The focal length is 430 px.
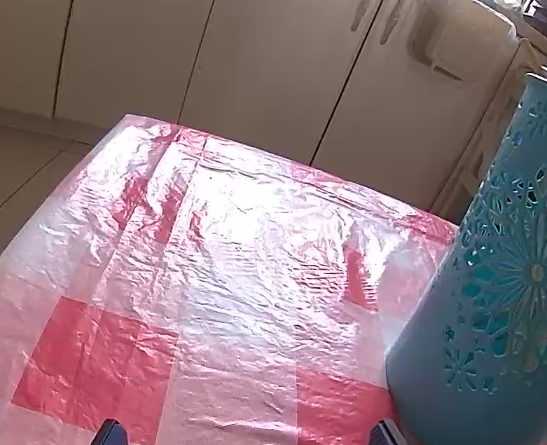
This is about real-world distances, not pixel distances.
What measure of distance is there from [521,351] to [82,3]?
1169 mm

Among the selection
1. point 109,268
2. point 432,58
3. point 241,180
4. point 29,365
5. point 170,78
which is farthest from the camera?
point 170,78

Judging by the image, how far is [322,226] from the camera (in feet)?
0.98

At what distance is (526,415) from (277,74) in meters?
1.01

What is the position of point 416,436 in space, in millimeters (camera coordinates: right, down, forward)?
(69, 96, 175)

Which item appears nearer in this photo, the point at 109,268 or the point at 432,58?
the point at 109,268

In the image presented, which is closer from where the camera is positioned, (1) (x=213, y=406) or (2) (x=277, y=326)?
(1) (x=213, y=406)

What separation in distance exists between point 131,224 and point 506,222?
0.590ft

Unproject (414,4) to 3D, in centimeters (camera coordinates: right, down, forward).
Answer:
(34.0, -54.5, 91.8)

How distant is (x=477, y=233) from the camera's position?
16.1 centimetres

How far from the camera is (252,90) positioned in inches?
41.99

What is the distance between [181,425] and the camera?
5.51 inches

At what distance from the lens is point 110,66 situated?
103.7cm

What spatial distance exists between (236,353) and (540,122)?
0.15 metres

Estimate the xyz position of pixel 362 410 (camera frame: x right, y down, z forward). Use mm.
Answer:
(41, 83, 178)

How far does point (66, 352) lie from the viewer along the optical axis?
146 millimetres

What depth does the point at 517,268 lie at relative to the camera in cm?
13.6

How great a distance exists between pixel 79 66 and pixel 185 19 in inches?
12.27

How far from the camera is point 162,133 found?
0.33 m

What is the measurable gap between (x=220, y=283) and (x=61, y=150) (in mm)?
1084

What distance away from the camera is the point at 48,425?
118 millimetres

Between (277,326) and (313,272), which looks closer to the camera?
(277,326)

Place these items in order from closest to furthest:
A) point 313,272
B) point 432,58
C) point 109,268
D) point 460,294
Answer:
point 460,294 < point 109,268 < point 313,272 < point 432,58
